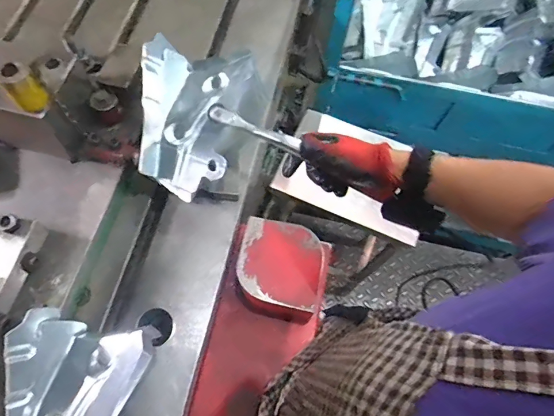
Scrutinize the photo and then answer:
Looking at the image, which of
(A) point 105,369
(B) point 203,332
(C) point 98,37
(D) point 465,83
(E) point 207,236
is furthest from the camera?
(D) point 465,83

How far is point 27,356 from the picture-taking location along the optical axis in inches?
17.40

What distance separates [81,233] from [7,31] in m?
0.468

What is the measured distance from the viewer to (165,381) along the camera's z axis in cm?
51.2

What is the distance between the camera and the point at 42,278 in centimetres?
49.8

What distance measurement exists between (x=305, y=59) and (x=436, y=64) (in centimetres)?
51.4

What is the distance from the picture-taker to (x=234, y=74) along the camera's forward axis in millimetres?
569

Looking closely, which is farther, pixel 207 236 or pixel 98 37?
pixel 98 37

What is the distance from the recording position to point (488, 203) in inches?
17.56

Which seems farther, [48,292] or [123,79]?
[123,79]

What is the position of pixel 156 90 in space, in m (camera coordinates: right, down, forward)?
(-0.165, -0.161, 0.542)

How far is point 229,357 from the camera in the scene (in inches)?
22.84

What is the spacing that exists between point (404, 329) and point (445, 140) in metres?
0.943

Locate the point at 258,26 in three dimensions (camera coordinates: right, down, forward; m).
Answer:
(-0.037, -0.340, 0.757)

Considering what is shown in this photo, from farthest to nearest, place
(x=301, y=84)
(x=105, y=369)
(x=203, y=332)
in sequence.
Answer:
(x=301, y=84) > (x=203, y=332) > (x=105, y=369)

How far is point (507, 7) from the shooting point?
1194 millimetres

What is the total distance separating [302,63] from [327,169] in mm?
529

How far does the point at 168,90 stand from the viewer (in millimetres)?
557

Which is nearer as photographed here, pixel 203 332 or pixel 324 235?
pixel 203 332

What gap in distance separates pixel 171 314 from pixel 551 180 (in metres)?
0.464

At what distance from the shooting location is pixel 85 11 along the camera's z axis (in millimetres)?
737

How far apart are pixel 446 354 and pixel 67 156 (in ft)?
1.825

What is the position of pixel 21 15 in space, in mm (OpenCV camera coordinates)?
(-486, -365, 735)
